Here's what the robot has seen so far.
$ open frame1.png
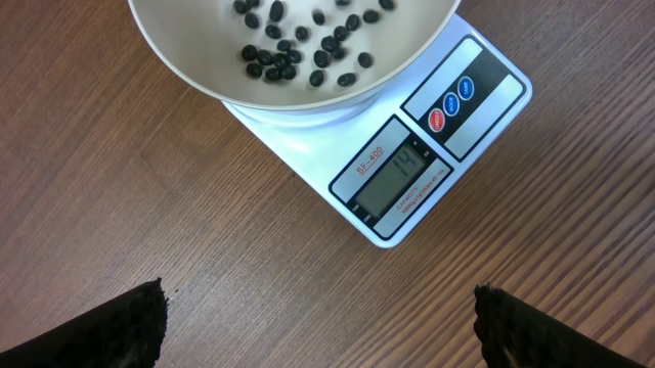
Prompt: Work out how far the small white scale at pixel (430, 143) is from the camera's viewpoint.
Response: Approximately 224 millimetres.

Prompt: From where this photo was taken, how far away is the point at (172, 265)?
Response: Approximately 258 millimetres.

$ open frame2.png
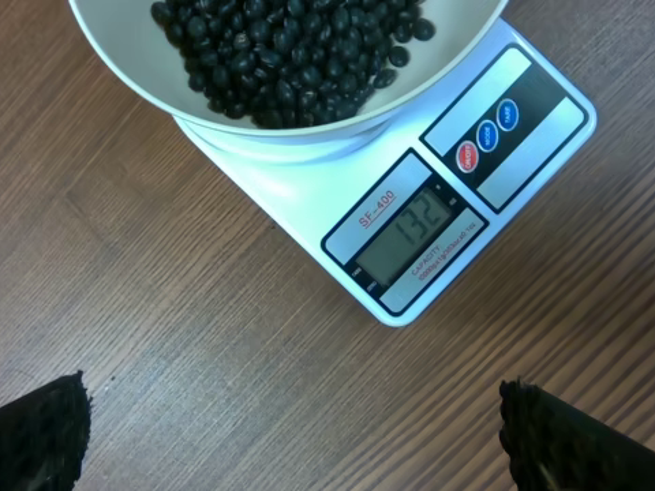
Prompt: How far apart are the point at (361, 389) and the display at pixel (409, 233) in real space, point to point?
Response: Approximately 88 millimetres.

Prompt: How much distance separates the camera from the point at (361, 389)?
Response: Approximately 241 millimetres.

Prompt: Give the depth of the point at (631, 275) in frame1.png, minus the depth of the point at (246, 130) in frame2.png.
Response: 76 millimetres.

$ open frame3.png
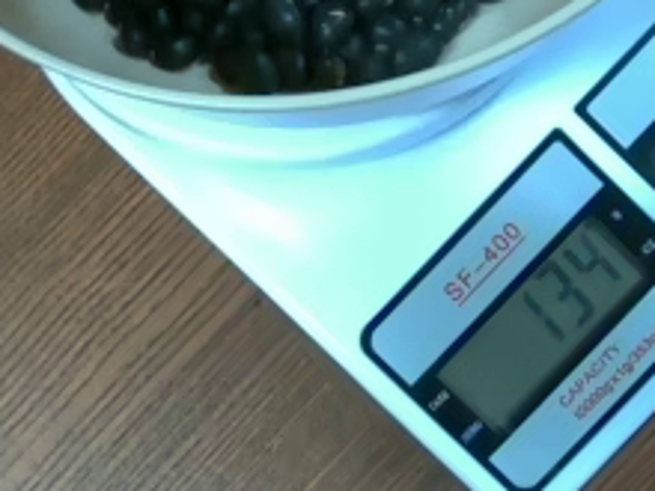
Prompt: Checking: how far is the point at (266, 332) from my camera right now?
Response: Approximately 248 millimetres.

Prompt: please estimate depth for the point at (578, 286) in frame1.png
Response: Approximately 229 millimetres.

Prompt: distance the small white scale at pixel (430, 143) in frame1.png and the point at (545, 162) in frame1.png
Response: Approximately 87 millimetres.

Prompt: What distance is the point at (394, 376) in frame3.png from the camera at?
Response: Approximately 223 millimetres.

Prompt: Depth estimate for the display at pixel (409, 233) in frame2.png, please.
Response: Approximately 225 millimetres.

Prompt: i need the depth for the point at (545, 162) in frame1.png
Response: Approximately 234 millimetres.

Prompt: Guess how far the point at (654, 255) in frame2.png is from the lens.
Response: Approximately 237 millimetres.

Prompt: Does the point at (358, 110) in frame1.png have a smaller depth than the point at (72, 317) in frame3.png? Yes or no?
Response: Yes.

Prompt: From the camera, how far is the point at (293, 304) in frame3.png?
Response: Approximately 224 millimetres.

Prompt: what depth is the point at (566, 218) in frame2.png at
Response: Approximately 241 millimetres.

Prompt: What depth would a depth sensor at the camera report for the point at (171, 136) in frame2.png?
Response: Approximately 255 millimetres.

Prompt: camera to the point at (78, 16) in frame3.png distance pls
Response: Approximately 210 millimetres.

